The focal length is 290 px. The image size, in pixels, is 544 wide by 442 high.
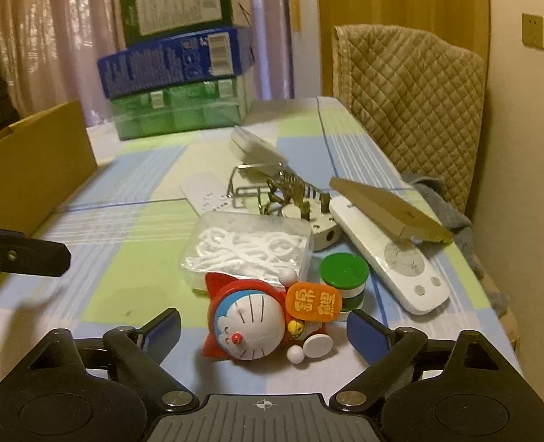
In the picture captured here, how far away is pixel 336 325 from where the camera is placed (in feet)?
0.587

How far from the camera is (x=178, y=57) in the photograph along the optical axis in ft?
1.470

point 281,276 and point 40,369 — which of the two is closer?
point 40,369

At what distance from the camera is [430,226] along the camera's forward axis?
0.742ft

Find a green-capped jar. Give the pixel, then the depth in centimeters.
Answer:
[344, 281], 16.8 centimeters

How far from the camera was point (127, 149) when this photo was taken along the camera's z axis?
1.634 ft

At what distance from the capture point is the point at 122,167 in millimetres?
427

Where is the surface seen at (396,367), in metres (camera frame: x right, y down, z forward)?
(0.034, 0.038, 0.067)

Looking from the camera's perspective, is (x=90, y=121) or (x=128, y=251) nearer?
(x=128, y=251)

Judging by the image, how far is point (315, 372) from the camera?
0.154 metres

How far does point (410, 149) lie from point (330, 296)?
2.134ft

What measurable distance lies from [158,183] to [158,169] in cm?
4.4

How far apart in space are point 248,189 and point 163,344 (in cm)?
24.5

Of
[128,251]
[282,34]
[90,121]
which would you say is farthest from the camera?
[90,121]

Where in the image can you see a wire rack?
(265, 190)

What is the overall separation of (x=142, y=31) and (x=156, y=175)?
0.952ft

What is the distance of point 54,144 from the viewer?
329 millimetres

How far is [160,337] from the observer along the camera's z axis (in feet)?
0.334

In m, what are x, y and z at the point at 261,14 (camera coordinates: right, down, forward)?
(-0.041, -1.055, 1.245)
